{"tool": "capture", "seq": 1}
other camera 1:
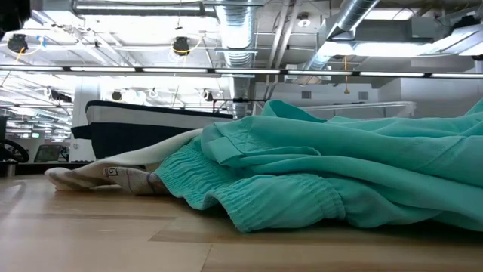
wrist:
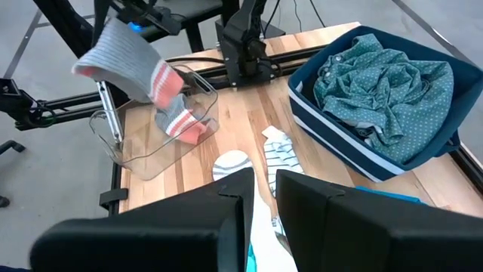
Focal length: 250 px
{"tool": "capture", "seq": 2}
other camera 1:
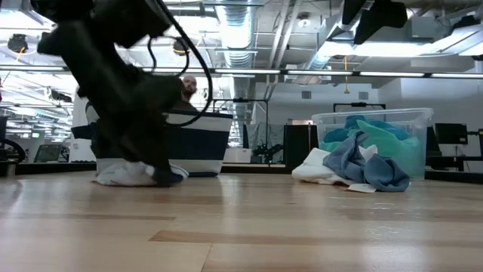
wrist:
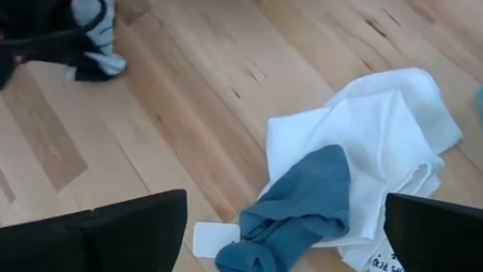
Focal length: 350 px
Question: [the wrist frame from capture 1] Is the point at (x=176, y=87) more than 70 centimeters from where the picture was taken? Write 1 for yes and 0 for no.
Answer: 0

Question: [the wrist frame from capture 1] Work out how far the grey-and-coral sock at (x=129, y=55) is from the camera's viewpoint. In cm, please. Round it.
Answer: About 37 centimeters.

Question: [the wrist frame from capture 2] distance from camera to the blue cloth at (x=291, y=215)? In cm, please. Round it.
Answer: About 28 centimeters from the camera.

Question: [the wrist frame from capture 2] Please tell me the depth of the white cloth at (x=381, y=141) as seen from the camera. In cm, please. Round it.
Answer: About 29 centimeters from the camera.

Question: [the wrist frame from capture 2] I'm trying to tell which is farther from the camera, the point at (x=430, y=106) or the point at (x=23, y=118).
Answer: The point at (x=23, y=118), by depth.

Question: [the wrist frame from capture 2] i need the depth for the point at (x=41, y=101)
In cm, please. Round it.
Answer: 43 centimeters from the camera.

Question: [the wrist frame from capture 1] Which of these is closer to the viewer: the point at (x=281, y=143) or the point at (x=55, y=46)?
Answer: the point at (x=281, y=143)

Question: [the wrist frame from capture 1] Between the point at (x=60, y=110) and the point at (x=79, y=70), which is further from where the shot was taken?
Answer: Probably the point at (x=60, y=110).

